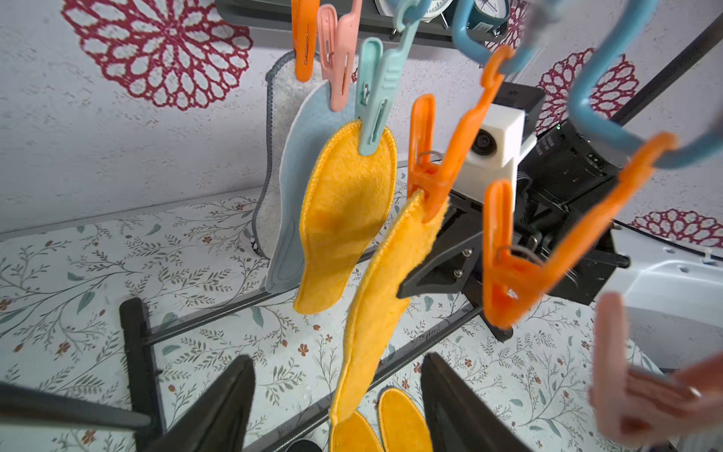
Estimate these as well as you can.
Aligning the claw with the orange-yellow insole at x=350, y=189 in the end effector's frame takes 0.2 inches right and 0.8 inches up.
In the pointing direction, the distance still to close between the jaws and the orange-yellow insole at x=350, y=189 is 5.0 inches.
